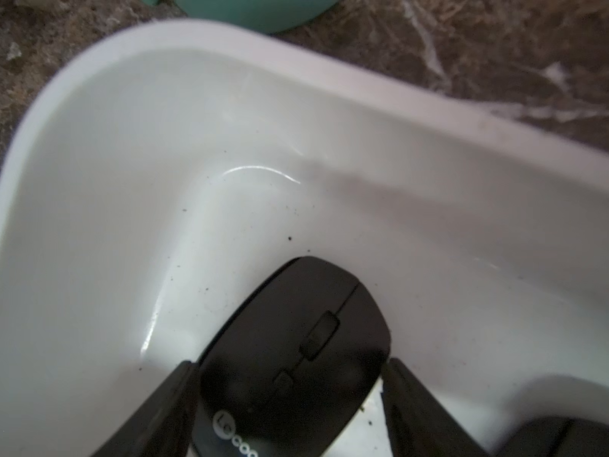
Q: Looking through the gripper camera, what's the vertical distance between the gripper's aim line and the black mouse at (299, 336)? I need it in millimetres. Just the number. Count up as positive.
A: +14
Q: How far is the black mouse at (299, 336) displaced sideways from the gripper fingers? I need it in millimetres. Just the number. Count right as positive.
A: +4
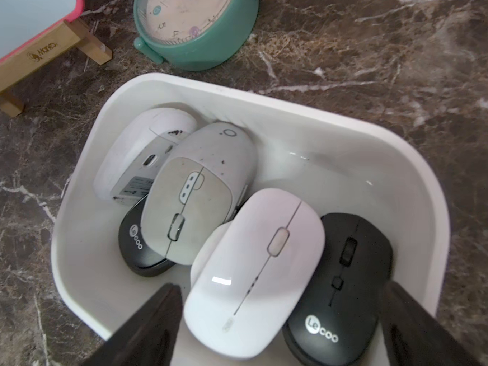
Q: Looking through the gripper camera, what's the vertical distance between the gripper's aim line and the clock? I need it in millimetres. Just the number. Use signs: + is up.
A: +112
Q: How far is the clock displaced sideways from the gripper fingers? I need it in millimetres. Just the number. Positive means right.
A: -83
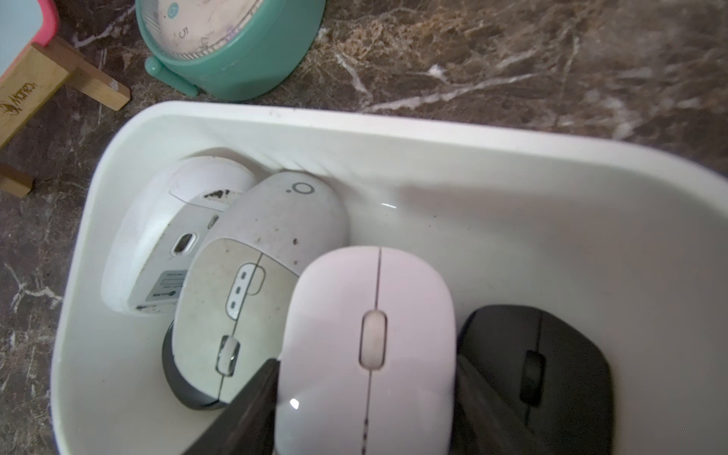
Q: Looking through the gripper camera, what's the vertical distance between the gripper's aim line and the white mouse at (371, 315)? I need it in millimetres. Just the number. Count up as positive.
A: +28
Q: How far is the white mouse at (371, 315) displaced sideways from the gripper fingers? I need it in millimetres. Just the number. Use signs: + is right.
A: +3
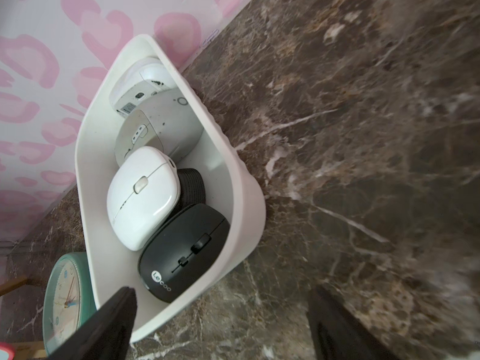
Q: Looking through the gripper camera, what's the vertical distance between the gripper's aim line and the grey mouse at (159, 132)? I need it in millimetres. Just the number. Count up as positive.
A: +42
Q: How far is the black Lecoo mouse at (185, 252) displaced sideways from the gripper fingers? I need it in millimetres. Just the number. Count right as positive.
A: -27
